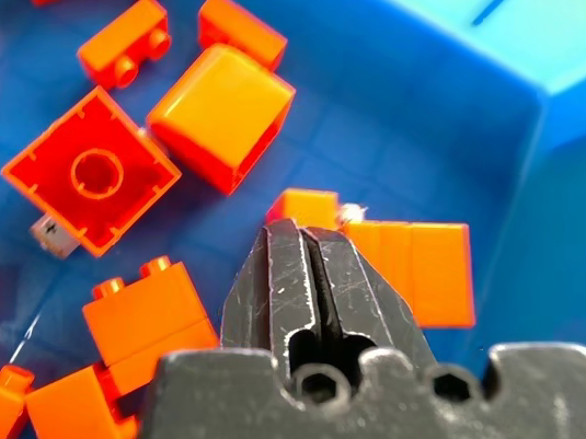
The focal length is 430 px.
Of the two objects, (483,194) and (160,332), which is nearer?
(160,332)

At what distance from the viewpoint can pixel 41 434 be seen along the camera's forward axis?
114 mm

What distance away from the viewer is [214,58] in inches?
5.52

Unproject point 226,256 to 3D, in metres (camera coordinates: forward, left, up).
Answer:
(0.159, 0.025, -0.014)

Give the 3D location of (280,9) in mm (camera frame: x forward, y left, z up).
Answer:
(179, 5, 87)

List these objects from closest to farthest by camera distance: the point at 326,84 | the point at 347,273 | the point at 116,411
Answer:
the point at 347,273 → the point at 116,411 → the point at 326,84

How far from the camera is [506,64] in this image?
20.2cm

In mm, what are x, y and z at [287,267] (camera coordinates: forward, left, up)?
(78, 1, -9)

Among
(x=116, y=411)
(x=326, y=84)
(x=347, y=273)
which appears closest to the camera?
(x=347, y=273)

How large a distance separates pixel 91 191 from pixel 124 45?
5.5 centimetres

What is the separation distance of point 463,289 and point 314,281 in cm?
7.7

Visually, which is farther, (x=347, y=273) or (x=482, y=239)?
(x=482, y=239)

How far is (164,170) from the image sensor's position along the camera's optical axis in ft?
0.42

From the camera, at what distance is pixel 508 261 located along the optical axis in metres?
0.18

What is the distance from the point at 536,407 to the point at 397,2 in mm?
185

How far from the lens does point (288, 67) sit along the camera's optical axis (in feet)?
0.58

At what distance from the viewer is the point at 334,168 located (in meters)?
0.18

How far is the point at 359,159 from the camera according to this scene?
0.18 metres

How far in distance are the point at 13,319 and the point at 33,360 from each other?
1.6 centimetres

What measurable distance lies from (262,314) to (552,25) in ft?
0.61

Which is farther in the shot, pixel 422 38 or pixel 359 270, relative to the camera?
pixel 422 38

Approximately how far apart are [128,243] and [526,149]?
17.5 cm

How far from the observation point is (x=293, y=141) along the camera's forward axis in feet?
0.57
